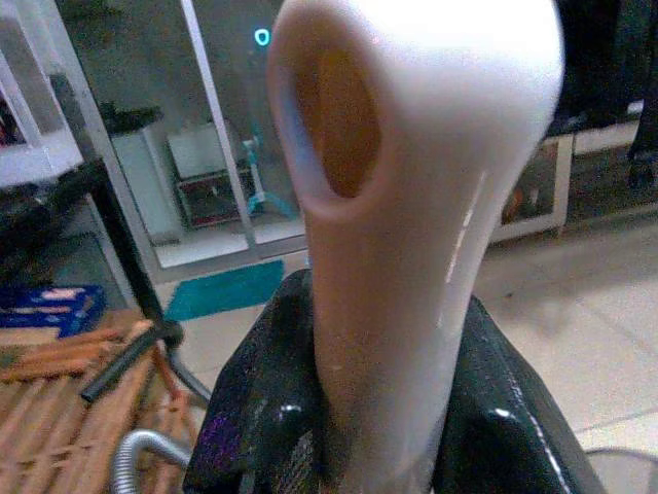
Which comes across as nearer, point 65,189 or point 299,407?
point 299,407

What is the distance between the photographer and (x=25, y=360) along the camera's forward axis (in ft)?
2.551

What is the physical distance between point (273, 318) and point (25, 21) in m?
1.669

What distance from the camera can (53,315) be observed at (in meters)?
0.924

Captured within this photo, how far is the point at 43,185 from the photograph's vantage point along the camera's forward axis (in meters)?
1.079

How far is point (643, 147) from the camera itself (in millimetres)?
672

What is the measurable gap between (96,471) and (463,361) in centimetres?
65.2

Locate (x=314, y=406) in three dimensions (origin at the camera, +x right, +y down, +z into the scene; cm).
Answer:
(-0.2, 2.2, 5.8)

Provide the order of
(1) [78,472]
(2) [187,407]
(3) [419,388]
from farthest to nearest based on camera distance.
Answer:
(2) [187,407]
(1) [78,472]
(3) [419,388]

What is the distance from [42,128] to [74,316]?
50.5cm

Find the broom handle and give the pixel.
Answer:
[401, 205]

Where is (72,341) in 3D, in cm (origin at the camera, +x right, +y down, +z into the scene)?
(-50.5, 18.3, 80.4)

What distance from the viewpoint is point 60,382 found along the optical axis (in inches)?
28.25

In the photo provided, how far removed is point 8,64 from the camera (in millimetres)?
969

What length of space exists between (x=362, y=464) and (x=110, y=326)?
1.187 metres

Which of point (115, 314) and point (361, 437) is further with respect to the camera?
point (115, 314)

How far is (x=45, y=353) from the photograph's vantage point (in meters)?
0.782

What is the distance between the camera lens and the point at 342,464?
6.4 centimetres
